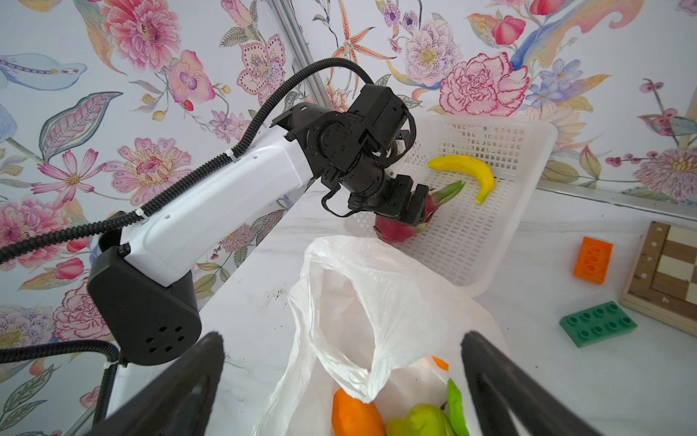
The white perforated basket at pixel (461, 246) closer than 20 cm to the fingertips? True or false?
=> false
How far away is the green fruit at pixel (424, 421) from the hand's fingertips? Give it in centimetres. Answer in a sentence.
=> The distance separating the green fruit at pixel (424, 421) from the fingertips is 27.8 cm.
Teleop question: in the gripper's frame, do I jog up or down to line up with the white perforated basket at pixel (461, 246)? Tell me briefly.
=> Move the gripper down.
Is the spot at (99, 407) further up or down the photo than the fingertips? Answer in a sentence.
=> The spot at (99, 407) is further down in the photo.
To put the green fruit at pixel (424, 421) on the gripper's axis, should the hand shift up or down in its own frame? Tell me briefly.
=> Move the gripper down.
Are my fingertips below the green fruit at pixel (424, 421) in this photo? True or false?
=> False.
